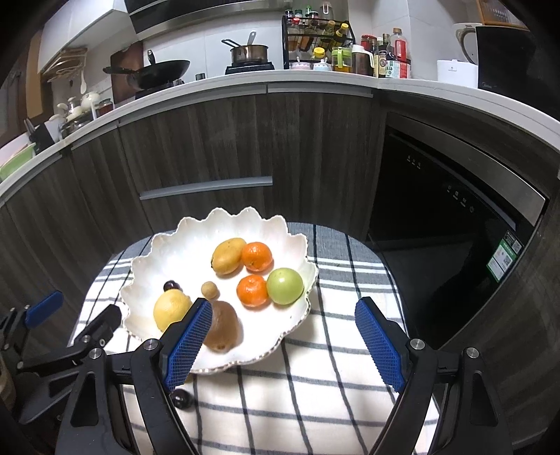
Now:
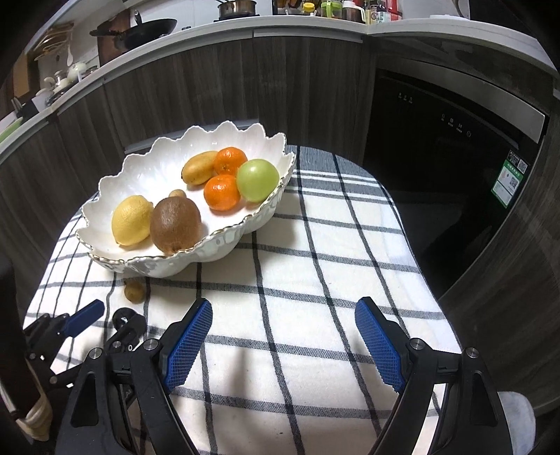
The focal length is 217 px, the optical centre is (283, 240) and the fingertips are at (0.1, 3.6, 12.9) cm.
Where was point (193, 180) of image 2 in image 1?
[223, 271]
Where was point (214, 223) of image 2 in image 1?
[246, 318]
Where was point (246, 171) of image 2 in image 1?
[276, 281]
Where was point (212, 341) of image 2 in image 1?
[253, 413]
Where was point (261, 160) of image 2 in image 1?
[288, 269]
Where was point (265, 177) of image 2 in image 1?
[293, 288]
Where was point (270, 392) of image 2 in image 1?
[296, 446]
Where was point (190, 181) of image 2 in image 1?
[220, 271]
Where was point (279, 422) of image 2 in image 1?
out of view
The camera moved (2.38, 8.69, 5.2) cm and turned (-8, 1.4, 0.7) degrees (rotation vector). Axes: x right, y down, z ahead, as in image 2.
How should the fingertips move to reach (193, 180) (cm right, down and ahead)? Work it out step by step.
Same point in image 1: (223, 271)
Lens distortion: too large to triangulate
Estimated depth ≈ 27.3 cm
Right of the camera ≈ -12.5 cm
Down from the camera ≈ -8.4 cm
Offset = (right, down, depth) − fingertips = (-12.5, -8.4, 27.3) − (0.1, 3.6, 12.9) = (-12.6, -12.0, 14.4) cm
Is that point where the fingertips would close? no
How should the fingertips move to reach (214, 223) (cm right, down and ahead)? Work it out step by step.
Same point in image 1: (246, 318)
Lens distortion: too large to triangulate
Estimated depth ≈ 24.3 cm
Right of the camera ≈ -8.1 cm
Down from the camera ≈ -2.0 cm
Offset = (right, down, depth) − fingertips = (-8.1, -2.0, 24.3) − (0.1, 3.6, 12.9) = (-8.2, -5.6, 11.4) cm
Is that point where the fingertips would close? no
